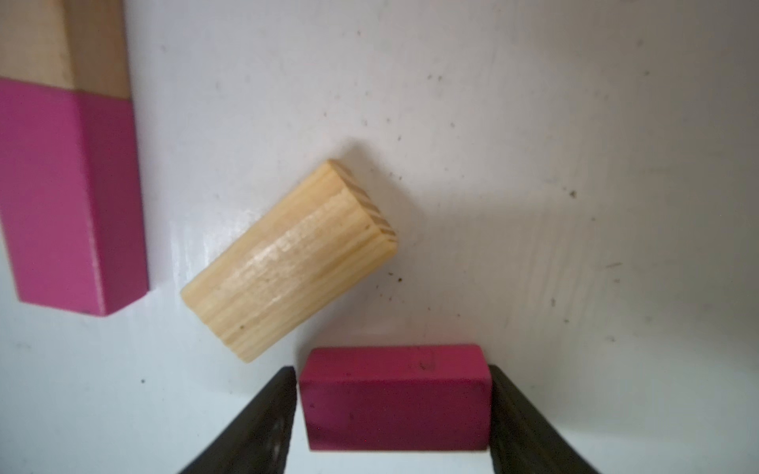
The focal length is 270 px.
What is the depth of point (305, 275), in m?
0.077
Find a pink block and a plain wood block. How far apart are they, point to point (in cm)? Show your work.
Pink block: at (388, 399), depth ≈ 8.4 cm
Plain wood block: at (322, 239), depth ≈ 7.3 cm
Difference in the image plane ≈ 5.1 cm
Depth difference = 8.4 - 7.3 = 1.1 cm
Total distance = √(difference in the image plane² + depth difference²) = √(5.1² + 1.1²) = 5.2 cm
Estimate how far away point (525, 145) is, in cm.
8.2
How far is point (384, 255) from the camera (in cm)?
7.4
